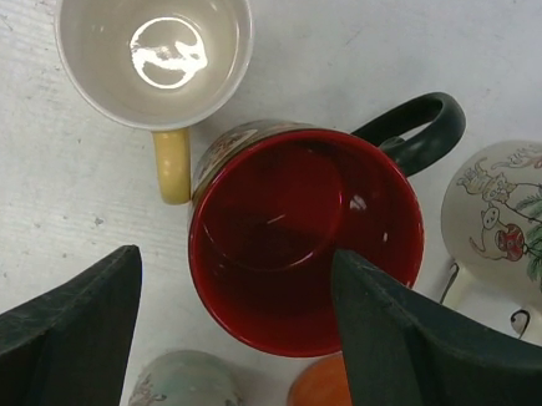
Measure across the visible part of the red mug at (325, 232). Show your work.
True size ≈ 10.1 cm
Edge pixels: (188, 254), (422, 217)
Size in pixels = sqrt((422 - 188)^2 + (254 - 217)^2) = 237 px
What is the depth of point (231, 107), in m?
0.306
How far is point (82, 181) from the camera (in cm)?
30.4
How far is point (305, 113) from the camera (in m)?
0.312
